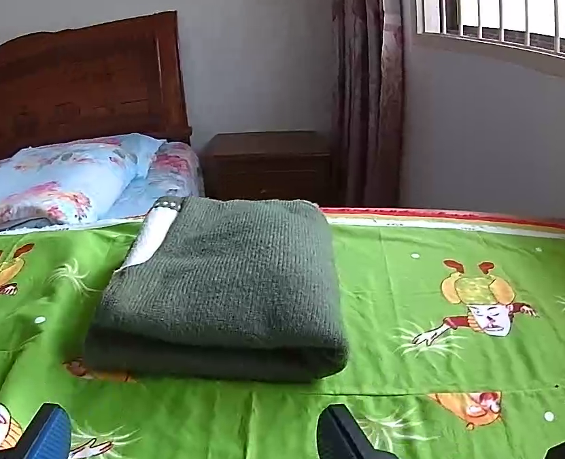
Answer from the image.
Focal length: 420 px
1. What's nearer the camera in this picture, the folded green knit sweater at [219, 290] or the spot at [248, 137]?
the folded green knit sweater at [219, 290]
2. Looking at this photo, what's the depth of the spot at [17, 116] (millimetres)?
1556mm
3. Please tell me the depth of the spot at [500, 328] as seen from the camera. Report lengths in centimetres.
36.6cm
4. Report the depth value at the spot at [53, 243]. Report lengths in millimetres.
467mm
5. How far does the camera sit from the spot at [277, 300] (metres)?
0.327m
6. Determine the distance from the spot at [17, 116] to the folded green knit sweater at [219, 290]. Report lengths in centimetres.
175.1cm
